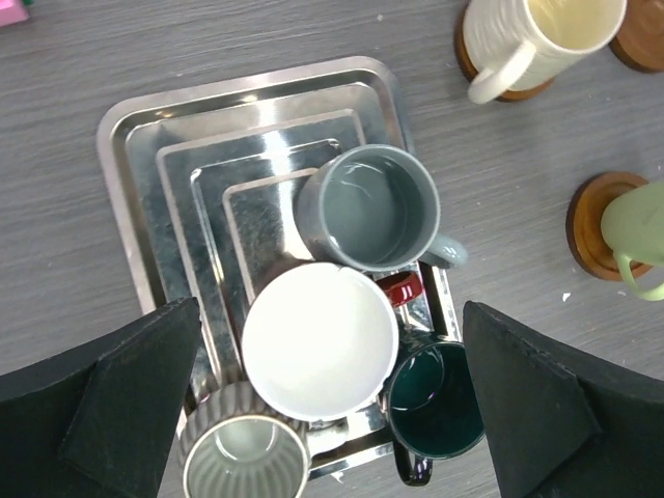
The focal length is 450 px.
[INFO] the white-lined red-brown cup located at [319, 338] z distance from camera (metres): 0.320
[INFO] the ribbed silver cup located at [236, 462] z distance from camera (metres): 0.371
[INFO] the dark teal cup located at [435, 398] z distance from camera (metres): 0.403
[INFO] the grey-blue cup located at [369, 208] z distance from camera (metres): 0.405
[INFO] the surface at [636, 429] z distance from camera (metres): 0.062
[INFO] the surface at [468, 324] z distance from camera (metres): 0.141
